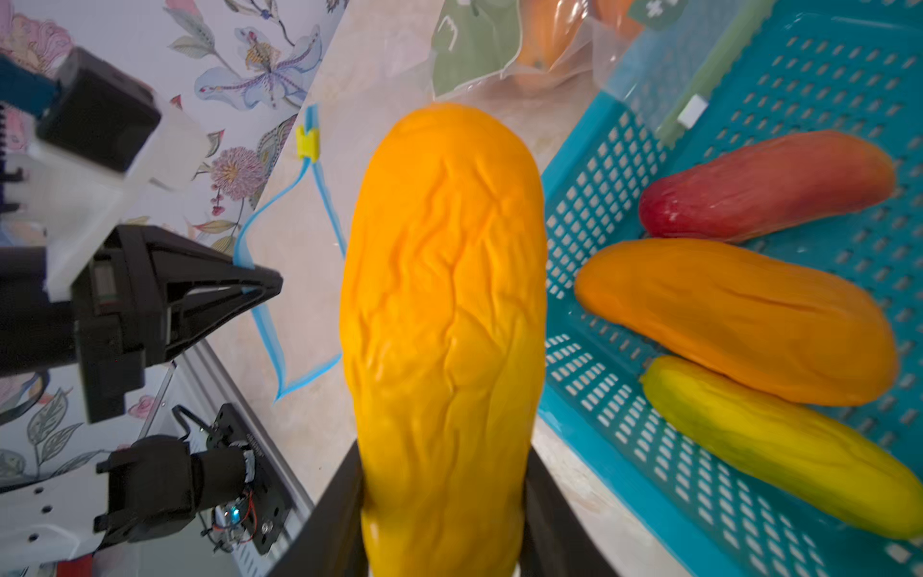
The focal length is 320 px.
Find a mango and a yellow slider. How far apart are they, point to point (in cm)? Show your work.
Mango: at (445, 299), depth ≈ 6.2 cm
Yellow slider: at (309, 143), depth ≈ 52.7 cm
Offset across the image ≈ 31.0 cm
Depth offset = 52.7 - 6.2 = 46.5 cm
Distance = √(offset across the image² + depth offset²) = √(31.0² + 46.5²) = 55.9 cm
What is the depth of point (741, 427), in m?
0.176
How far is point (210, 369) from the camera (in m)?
0.530
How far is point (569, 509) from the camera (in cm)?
6.7
